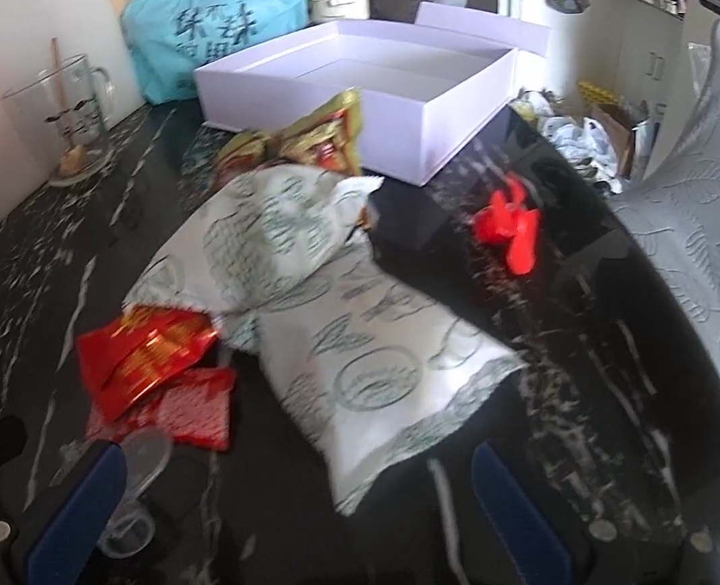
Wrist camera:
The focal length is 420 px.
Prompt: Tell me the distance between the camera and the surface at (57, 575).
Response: Approximately 2.1 inches.

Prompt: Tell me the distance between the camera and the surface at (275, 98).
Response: Depth: 11.4 inches.

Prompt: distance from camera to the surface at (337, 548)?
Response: Roughly 5.1 inches from the viewpoint.

